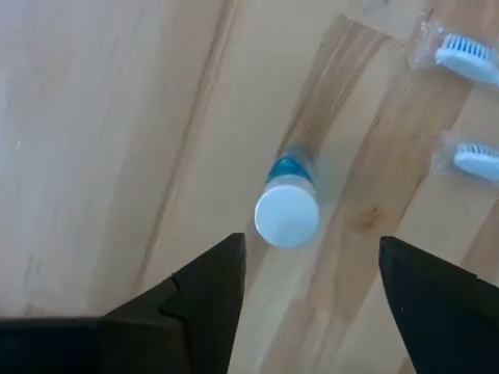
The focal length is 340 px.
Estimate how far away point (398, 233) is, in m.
0.206
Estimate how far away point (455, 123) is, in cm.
18.9
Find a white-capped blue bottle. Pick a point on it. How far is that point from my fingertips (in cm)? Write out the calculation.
Where the fingertips would meet: at (313, 249), depth: about 11.0 cm
White-capped blue bottle: at (287, 211), depth: about 11.4 cm
Forward = object depth - fingertip depth = 11.4 - 11.0 = 0.4 cm
Right of the fingertips: about -0.8 cm
Down from the fingertips: about -1.2 cm
Straight-line distance = sqrt(forward^2 + right^2 + down^2) = sqrt(0.4^2 + (-0.8)^2 + (-1.2)^2) = 1.5 cm
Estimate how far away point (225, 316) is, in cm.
8.3
